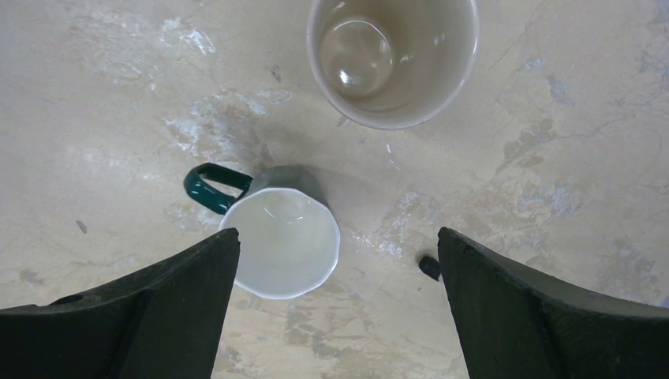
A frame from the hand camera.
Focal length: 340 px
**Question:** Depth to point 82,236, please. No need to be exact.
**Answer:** 331 mm

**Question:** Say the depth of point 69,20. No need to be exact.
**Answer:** 276 mm

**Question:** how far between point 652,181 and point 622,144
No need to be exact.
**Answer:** 65 mm

